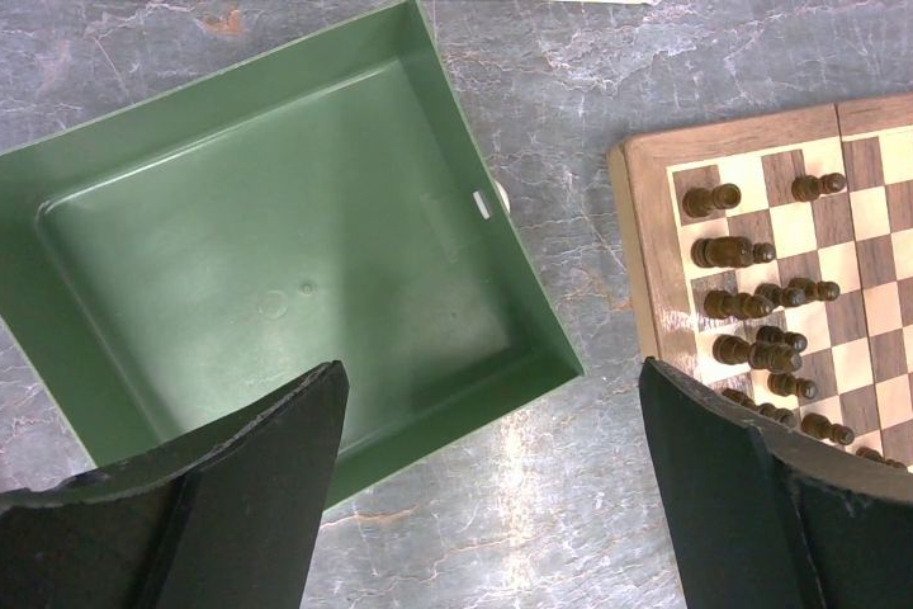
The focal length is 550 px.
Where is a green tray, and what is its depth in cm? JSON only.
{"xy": [242, 235], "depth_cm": 27.3}
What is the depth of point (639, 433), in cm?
33.4
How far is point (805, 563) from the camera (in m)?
0.070
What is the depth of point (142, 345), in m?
0.264
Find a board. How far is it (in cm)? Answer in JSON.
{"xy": [859, 237], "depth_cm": 33.7}
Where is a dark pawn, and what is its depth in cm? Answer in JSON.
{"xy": [769, 335], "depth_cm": 31.5}
